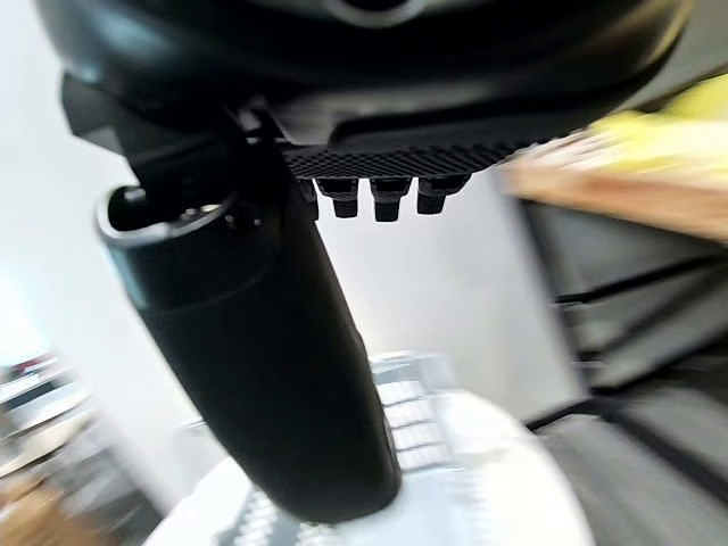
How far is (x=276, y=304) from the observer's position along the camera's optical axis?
6.1cm

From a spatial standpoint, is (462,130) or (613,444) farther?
(613,444)

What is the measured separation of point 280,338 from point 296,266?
1.4 centimetres

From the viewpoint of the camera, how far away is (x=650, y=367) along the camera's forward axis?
0.886 meters

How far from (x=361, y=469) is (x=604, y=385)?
1053mm

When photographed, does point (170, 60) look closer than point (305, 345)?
Yes

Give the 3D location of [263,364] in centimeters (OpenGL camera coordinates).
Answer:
(-1.9, -1.5, -6.5)

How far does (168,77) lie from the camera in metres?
0.047

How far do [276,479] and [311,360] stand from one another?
35mm

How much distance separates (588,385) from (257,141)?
3.607ft

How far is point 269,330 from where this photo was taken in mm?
62

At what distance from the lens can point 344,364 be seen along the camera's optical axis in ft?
0.240

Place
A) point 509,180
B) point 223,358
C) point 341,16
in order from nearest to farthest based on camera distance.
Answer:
point 341,16
point 223,358
point 509,180

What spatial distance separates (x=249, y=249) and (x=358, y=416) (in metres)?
0.047

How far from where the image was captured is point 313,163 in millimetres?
71

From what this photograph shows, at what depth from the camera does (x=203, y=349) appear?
0.199ft

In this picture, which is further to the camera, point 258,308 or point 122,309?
point 122,309

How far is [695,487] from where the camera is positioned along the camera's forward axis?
2.299ft

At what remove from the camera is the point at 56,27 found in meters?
0.043

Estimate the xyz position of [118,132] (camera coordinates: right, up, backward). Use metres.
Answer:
(-0.036, 0.023, -0.051)

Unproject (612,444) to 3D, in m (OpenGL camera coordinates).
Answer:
(0.634, -0.406, -0.872)

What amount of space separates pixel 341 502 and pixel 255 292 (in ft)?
0.213

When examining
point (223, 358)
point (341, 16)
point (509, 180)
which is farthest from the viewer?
point (509, 180)
